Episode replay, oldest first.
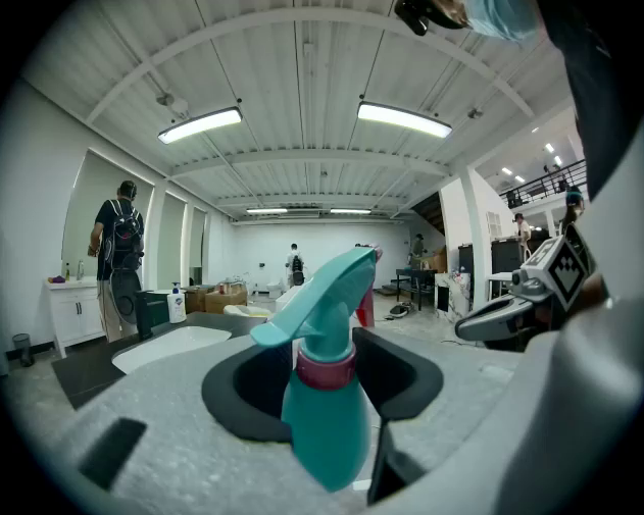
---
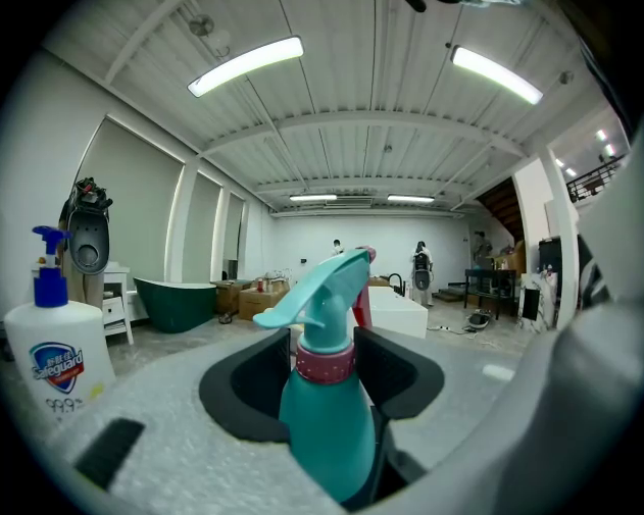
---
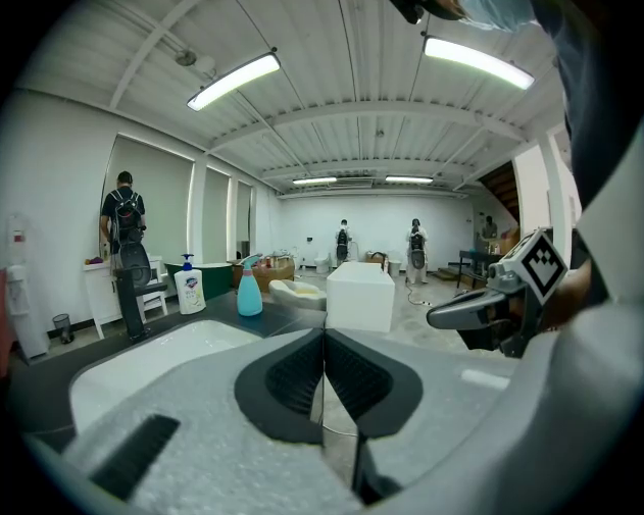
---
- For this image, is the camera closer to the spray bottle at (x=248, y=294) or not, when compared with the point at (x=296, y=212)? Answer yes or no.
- Yes
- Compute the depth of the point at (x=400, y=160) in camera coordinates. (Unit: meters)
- 2.98 m
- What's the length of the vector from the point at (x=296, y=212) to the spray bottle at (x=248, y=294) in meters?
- 4.97 m
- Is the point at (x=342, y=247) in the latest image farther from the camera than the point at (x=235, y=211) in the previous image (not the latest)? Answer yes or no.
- Yes
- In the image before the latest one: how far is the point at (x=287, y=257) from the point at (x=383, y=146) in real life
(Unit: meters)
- 3.84 m
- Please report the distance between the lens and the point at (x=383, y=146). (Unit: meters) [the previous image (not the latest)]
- 2.17 m
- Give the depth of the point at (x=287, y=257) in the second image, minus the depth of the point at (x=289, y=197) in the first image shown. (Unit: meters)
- 0.80 m
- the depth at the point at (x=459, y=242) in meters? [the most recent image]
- 4.03 m
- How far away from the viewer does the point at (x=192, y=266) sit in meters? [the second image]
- 2.30 m
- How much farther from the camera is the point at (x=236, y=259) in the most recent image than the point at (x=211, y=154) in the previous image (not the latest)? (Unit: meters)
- 1.41 m
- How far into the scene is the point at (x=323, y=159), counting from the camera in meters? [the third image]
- 3.31 m
